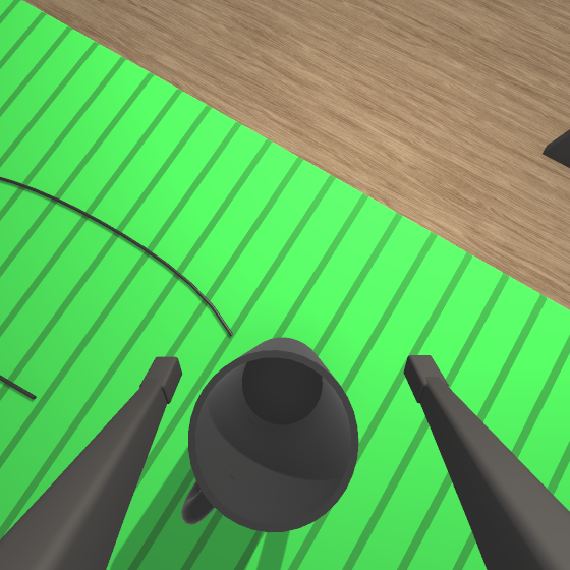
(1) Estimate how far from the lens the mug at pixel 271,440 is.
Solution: about 185 mm
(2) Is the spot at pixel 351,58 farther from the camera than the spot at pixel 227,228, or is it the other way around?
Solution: the spot at pixel 351,58
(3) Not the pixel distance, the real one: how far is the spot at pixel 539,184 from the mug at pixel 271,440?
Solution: about 1536 mm
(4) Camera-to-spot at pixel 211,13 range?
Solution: about 1315 mm
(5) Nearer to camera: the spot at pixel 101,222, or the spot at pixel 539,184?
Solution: the spot at pixel 101,222
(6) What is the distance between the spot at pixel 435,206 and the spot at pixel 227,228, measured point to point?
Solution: about 1172 mm
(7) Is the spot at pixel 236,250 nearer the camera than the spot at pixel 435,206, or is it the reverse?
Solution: the spot at pixel 236,250
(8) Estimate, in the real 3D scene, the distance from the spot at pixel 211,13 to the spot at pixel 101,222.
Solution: about 1636 mm
